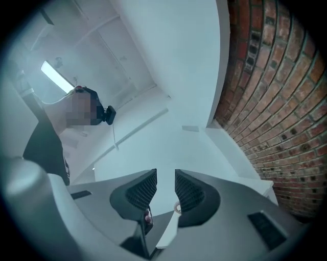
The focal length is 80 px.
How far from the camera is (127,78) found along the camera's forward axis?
1.492 metres

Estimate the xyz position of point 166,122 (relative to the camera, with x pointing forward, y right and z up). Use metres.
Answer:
(1.270, 0.021, 0.143)

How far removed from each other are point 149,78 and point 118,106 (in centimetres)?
108.5

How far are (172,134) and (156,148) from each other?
311 mm

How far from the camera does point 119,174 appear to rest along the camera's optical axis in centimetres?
111.0

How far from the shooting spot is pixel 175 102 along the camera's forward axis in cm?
120.1

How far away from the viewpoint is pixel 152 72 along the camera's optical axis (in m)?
1.325

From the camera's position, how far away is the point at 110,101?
1681 mm

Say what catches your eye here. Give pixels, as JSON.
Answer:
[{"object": "ceiling light strip", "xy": [57, 77]}]

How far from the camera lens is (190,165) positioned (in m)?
0.884

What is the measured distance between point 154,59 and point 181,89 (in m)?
0.647

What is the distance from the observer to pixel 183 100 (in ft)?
3.223

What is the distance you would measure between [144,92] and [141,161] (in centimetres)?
157.3

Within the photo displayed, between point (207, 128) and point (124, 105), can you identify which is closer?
point (207, 128)

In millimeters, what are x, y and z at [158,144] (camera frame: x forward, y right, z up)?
(1140, -103, -206)

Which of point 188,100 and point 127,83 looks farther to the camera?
point 127,83

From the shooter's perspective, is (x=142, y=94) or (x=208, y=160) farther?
(x=142, y=94)

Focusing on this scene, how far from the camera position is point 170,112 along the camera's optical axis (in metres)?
1.271
